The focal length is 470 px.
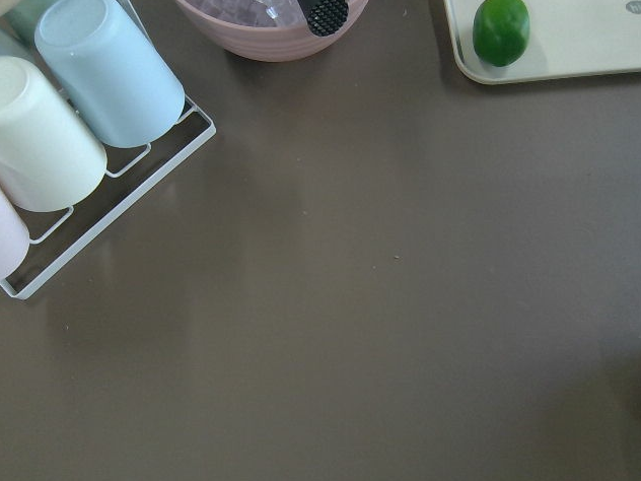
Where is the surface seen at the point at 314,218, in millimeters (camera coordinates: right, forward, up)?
(-5, 422, 20)

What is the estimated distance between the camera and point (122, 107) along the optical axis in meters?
0.319

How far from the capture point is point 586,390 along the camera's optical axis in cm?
38.4

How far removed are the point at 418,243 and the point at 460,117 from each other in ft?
0.433

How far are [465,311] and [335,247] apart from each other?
0.123 m

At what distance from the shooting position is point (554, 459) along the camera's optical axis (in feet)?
1.216

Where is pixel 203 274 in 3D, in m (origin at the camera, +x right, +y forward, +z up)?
(-0.101, 0.409, -0.029)

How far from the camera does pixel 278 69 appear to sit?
46.1 cm

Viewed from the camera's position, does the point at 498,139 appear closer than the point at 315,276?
No

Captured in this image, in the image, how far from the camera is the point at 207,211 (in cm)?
42.4

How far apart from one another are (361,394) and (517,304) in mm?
153

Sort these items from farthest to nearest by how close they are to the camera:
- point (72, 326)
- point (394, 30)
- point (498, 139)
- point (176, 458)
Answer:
point (394, 30)
point (498, 139)
point (72, 326)
point (176, 458)

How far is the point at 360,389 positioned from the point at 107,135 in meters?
0.274

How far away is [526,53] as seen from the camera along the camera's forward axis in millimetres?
463

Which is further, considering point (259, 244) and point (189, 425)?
point (259, 244)

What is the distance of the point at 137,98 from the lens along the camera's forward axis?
12.60 inches

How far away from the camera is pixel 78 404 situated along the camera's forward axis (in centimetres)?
38.1

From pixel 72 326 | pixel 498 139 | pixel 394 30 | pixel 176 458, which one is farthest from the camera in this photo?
pixel 394 30

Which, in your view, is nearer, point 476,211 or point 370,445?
point 370,445

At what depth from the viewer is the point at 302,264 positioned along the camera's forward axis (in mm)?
411

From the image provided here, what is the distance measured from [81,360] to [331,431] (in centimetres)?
21.3

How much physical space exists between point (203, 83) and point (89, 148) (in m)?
0.160

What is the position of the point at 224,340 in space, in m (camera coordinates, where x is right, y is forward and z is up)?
(-0.080, 0.394, -0.084)
